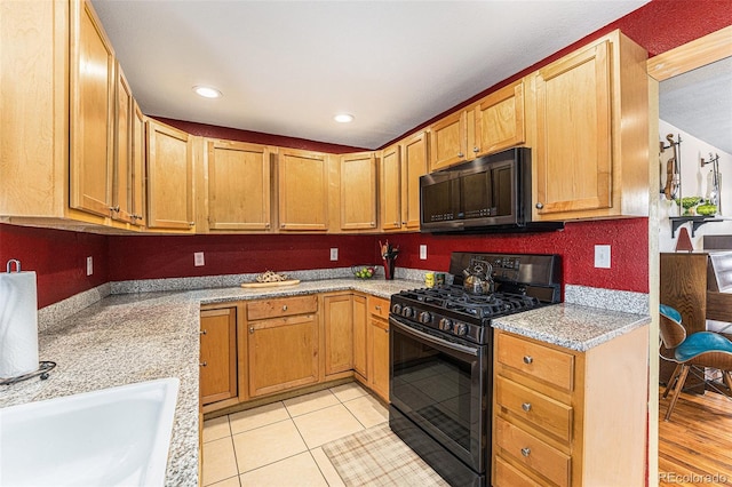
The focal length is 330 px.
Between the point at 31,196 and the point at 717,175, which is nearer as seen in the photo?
the point at 31,196

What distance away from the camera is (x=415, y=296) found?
2.16 m

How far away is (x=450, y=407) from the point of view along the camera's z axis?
1.85m

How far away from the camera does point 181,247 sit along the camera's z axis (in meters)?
2.97

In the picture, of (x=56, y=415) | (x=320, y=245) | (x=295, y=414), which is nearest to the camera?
(x=56, y=415)

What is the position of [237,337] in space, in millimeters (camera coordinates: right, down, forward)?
(-1003, 735, 2547)

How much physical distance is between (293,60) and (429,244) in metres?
1.93

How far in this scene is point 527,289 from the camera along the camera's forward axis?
212 centimetres

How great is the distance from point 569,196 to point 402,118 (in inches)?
67.6

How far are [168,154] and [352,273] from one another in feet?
6.99

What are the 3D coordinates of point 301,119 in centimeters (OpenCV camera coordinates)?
(-58, -112, 294)

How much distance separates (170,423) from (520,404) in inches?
56.6

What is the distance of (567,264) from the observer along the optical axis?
2.00 metres

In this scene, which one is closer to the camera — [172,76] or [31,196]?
[31,196]

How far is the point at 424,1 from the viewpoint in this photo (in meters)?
1.54

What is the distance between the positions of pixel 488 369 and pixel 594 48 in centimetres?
166

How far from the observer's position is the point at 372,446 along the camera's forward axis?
2160 mm

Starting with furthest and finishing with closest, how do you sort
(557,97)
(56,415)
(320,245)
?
(320,245), (557,97), (56,415)

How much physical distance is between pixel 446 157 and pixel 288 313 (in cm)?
179

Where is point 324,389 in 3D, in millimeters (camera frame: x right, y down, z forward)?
(-382, 1333, 2986)

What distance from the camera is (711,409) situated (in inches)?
103

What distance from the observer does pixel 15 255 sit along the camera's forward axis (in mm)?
1357

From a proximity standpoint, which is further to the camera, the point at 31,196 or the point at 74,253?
the point at 74,253
